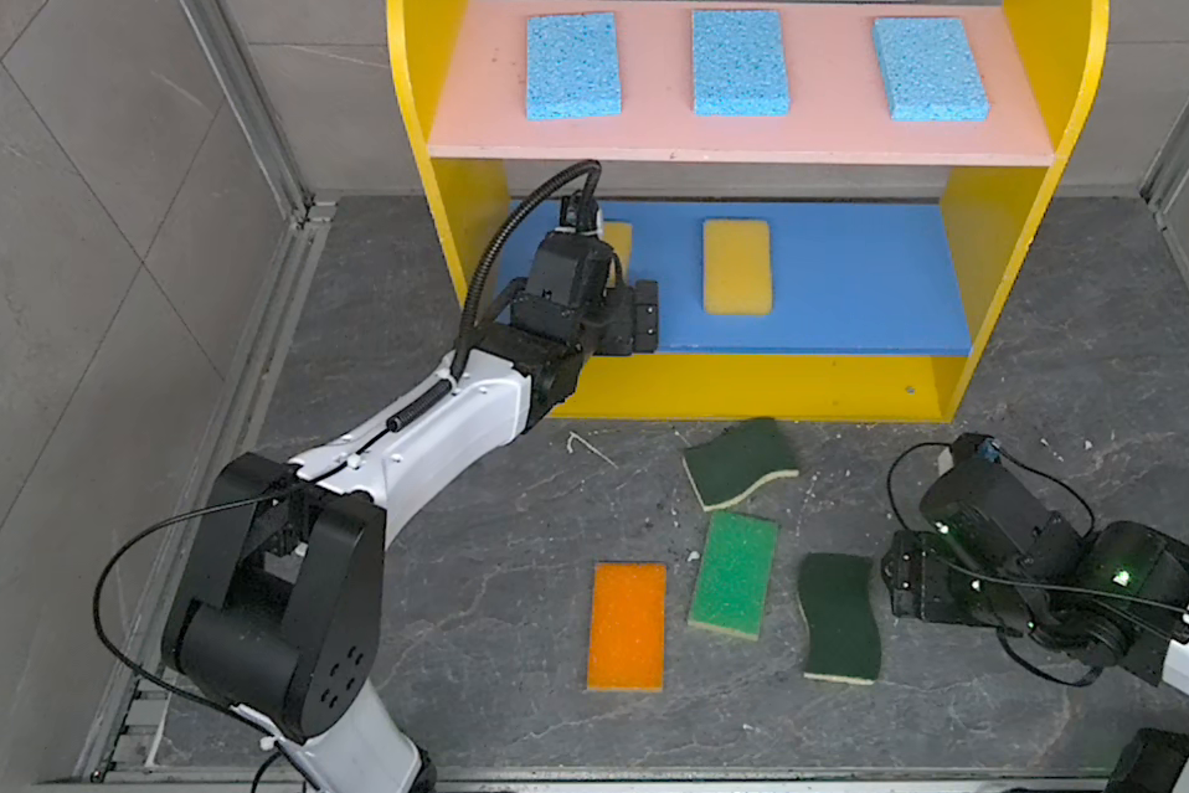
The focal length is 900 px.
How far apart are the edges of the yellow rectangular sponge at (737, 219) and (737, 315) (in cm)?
11.2
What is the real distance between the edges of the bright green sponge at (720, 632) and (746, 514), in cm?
11.6
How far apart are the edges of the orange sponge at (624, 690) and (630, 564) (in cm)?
11.2
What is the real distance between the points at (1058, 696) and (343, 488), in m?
0.68
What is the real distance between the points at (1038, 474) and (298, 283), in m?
0.92
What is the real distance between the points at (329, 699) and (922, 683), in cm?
56.6
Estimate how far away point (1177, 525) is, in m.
0.94
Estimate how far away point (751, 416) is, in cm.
100.0
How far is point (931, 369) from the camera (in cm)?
104.5
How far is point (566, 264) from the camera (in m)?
0.70
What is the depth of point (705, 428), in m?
1.00
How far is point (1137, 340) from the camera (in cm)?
108.6
